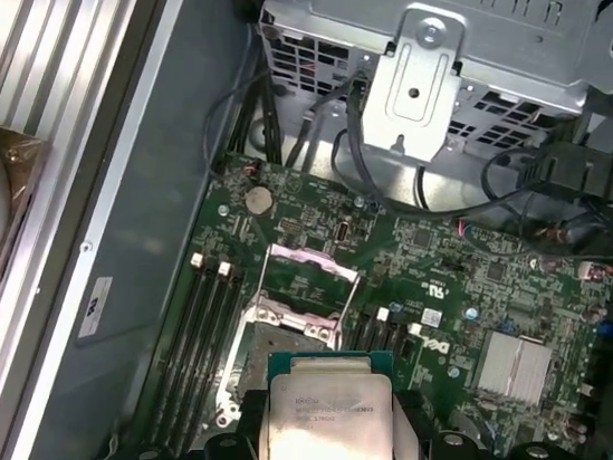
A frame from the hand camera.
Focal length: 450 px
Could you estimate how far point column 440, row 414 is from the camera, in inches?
12.3 in
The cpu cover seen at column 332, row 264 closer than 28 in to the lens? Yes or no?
yes
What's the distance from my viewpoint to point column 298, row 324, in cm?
31.3 cm
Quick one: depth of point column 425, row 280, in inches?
12.7 in
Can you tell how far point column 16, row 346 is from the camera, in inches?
6.9 in
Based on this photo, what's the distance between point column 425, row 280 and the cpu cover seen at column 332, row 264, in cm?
6.9 cm
